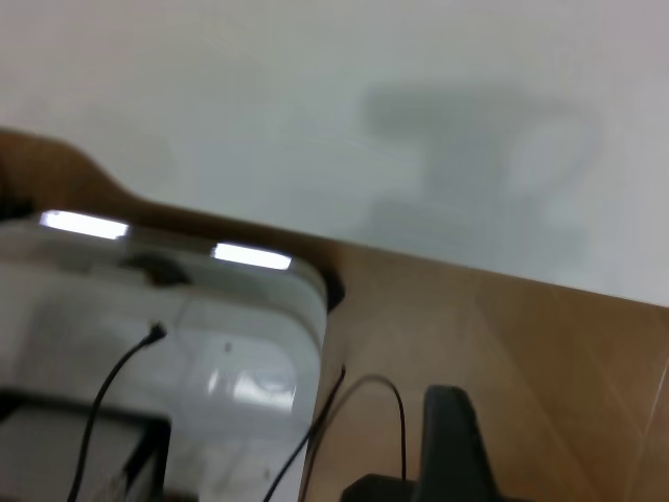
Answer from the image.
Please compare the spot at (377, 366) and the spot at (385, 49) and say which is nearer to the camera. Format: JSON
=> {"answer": "spot at (385, 49)"}
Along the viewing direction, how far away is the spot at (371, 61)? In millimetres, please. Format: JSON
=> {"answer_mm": 393}
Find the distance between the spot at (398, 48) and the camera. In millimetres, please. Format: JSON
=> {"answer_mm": 391}
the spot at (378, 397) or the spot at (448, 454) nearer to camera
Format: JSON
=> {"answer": "spot at (448, 454)"}
